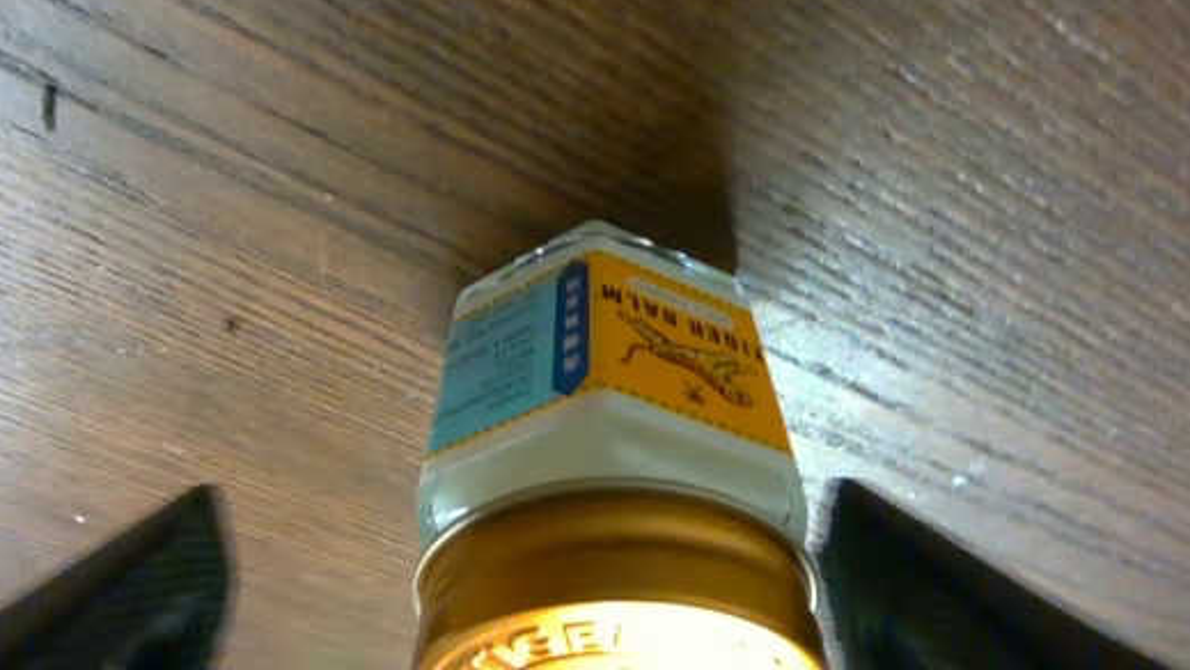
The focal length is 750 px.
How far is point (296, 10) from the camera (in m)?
0.08
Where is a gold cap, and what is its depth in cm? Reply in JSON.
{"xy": [617, 579], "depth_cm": 6.0}
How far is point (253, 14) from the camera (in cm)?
8.4
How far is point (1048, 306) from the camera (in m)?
0.10
